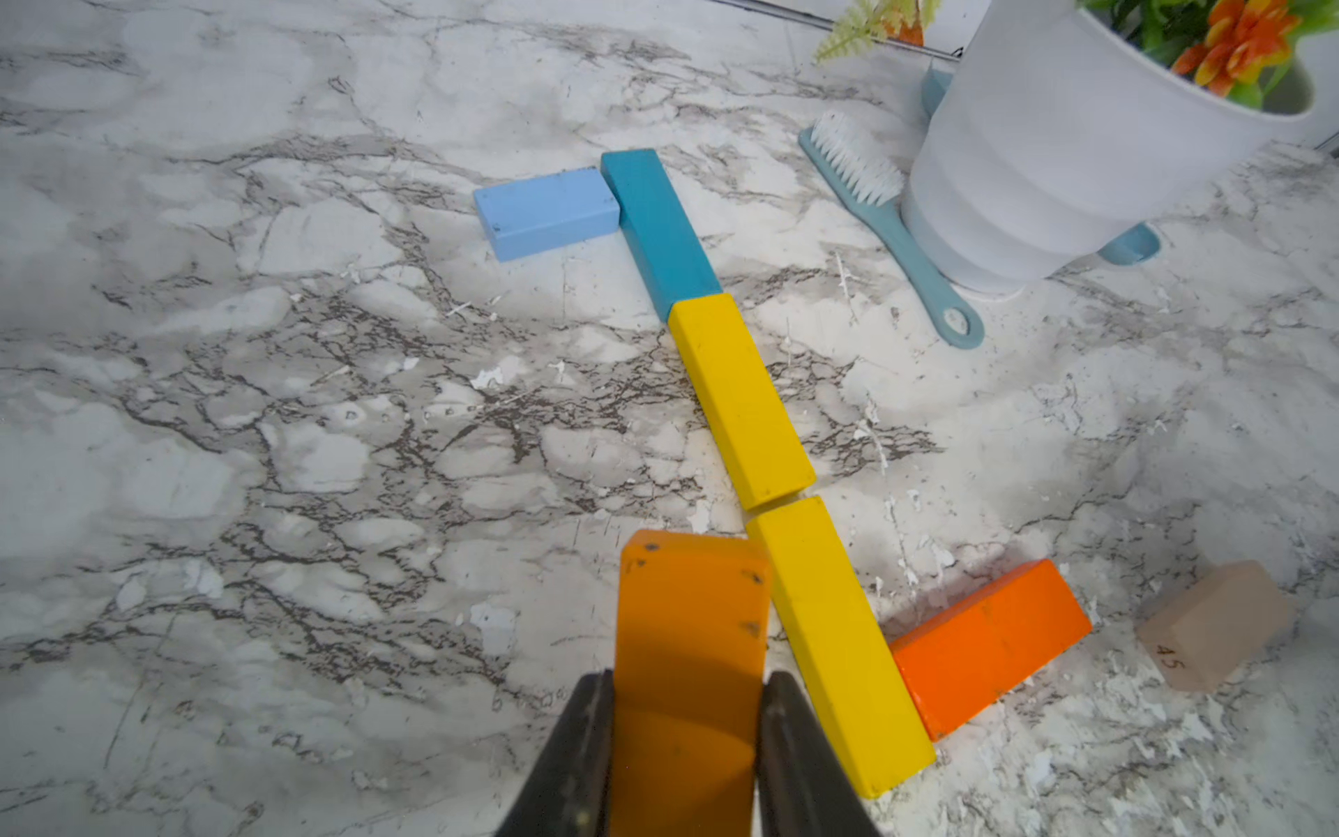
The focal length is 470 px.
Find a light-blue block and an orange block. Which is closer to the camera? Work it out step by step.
Light-blue block: pixel (555, 210), depth ≈ 21.5 cm
Orange block: pixel (983, 646), depth ≈ 17.7 cm
Compare the depths: 17.7 < 21.5
Closer: orange block
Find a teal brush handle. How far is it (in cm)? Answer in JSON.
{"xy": [941, 300], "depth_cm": 26.3}
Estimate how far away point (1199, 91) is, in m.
0.16
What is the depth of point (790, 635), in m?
0.17
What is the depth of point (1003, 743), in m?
0.18
